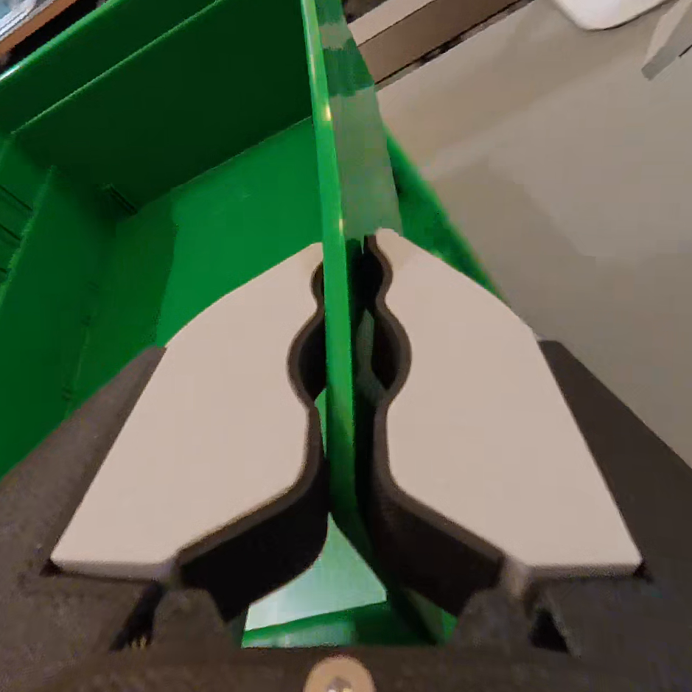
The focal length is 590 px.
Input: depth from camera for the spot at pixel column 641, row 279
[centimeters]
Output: 38.8
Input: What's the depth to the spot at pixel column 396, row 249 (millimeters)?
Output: 118
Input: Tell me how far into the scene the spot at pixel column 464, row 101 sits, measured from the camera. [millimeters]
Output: 558
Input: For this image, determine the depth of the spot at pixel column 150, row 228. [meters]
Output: 0.341
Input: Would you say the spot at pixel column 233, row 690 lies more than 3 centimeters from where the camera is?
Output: yes
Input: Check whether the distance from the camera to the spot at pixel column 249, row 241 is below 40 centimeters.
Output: yes
